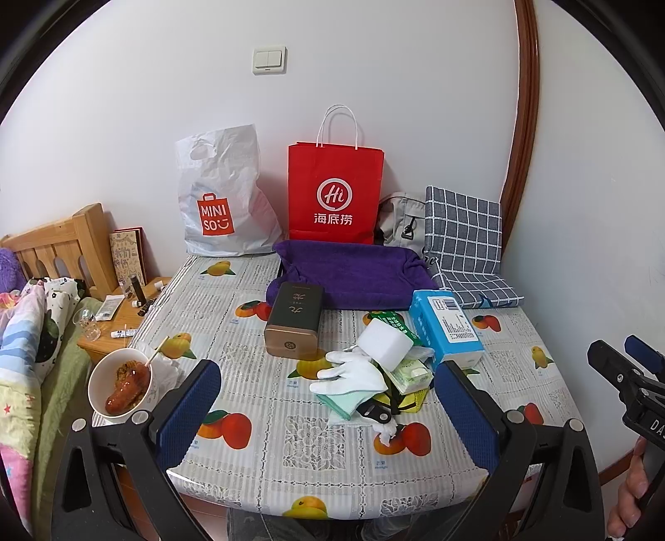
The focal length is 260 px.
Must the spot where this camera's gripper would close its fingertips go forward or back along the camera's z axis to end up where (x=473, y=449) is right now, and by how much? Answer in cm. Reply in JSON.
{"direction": "back", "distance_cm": 6.5}

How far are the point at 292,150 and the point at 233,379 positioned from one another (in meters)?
0.49

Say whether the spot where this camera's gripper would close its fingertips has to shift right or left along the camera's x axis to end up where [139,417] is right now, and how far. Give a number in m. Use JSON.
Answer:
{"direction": "left", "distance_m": 0.063}

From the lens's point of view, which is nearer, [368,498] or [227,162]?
[368,498]

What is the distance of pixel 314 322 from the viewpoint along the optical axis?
382 mm

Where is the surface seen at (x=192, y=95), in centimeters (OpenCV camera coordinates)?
(-38.6, -54.9, 49.3)

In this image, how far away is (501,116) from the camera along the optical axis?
541 mm

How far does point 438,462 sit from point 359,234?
55.0cm

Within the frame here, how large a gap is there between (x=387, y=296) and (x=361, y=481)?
0.33 meters

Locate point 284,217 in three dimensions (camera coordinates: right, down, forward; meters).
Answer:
(-0.131, -0.214, 0.742)

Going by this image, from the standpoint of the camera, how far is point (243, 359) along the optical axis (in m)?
0.39

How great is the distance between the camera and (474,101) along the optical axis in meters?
0.52

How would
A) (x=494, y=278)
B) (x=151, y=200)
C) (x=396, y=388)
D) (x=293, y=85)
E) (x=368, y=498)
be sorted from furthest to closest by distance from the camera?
(x=151, y=200) > (x=494, y=278) > (x=293, y=85) > (x=396, y=388) > (x=368, y=498)

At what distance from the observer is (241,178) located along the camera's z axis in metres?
0.49

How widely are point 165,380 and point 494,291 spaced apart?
717 millimetres

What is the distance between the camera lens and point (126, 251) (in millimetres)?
707

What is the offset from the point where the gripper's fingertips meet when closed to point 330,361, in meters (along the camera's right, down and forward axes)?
(0.003, 0.076, 0.252)

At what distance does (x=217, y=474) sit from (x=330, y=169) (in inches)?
24.36

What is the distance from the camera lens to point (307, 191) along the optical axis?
1.930 feet

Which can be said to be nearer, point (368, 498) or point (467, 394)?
point (467, 394)

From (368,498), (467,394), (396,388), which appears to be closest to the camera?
(467,394)

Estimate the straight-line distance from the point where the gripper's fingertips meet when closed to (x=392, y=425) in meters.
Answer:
0.23

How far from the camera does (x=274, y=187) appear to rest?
0.69 meters

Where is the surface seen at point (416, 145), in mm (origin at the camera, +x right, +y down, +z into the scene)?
(256, -415, 625)

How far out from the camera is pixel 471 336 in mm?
379

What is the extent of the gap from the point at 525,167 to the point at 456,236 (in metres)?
0.42

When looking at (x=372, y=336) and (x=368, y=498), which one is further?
(x=372, y=336)
